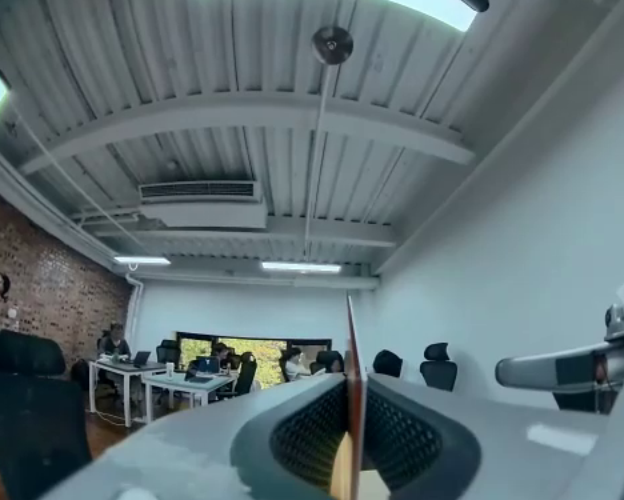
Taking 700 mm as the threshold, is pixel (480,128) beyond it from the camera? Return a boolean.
true
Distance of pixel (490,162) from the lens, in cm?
123.5
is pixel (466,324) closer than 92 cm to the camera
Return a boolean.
false
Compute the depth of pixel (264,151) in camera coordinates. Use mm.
1938
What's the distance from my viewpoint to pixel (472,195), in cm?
149.1
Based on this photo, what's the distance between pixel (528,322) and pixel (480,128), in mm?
1587
